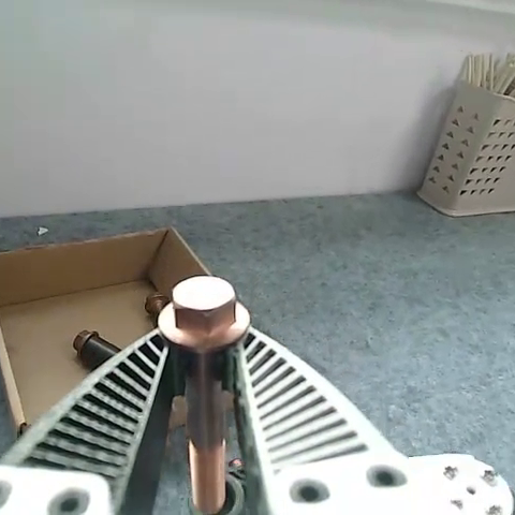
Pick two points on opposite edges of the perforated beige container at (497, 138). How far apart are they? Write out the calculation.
Actual span ≈ 15.1 cm
Edge pixels: (469, 214), (512, 99)
Apparent span = √((512 - 469)² + (214 - 99)²) = 123 px
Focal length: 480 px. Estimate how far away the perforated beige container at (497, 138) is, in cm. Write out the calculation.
Depth = focal length × actual span / apparent span = 480 × 15.1 / 123 = 58.9 cm
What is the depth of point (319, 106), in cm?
54.1
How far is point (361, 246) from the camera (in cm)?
53.5
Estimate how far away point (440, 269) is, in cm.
52.0
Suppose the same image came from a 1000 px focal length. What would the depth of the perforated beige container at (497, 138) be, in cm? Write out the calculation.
Depth = focal length × actual span / apparent span = 1000 × 15.1 / 123 = 122.8 cm
